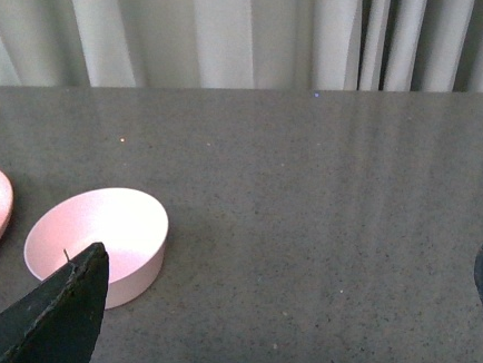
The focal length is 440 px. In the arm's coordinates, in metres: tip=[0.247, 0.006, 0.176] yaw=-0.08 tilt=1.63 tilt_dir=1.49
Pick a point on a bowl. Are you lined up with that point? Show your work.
Bowl: at (122, 217)
Going straight down, the gripper lands: below the image
Error right in the image ≈ -0.143 m
Error up in the image ≈ 0.282 m
Image right, in the arm's axes = (cos(yaw), sin(yaw)) = (cos(-0.08), sin(-0.08)) = (0.997, -0.080)
Image up, in the arm's axes = (-sin(yaw), cos(yaw)) = (0.080, 0.997)
Move = error right · image right + error up · image up = -0.143 · (0.997, -0.080) + 0.282 · (0.080, 0.997) = (-0.120, 0.293) m
Goal = tip + move = (0.247, 0.006) + (-0.120, 0.293) = (0.127, 0.299) m
Distance to move = √((-0.120)² + 0.293²) = 0.317 m
Lined up (within 0.02 m)? 0.317 ≥ 0.02, so no
